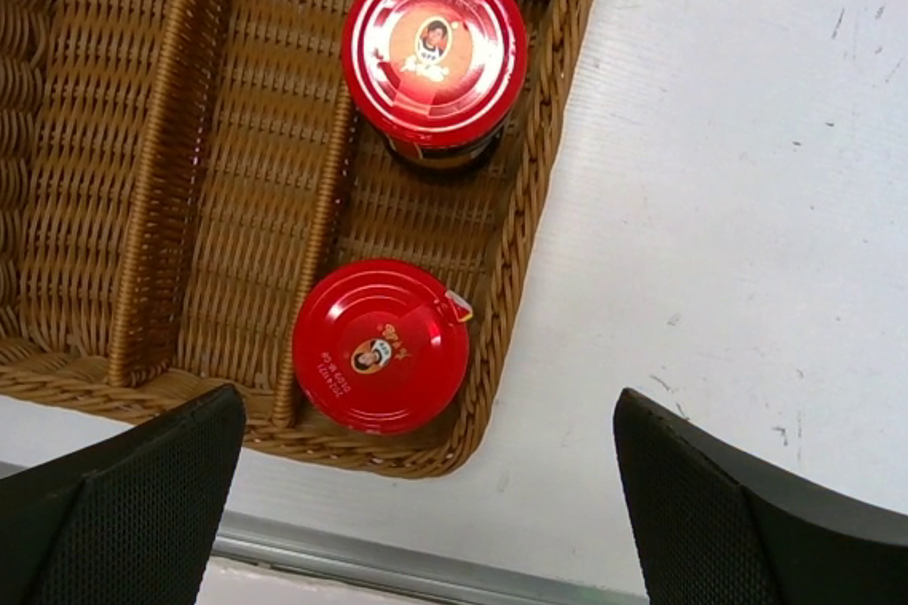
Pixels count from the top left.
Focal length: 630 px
Along the direction of approach, how far does the red jar located at (433,48) lie ahead of the tips, in centimeters? Roughly is fine. Tell me briefly.
Roughly 13 centimetres ahead of the tips.
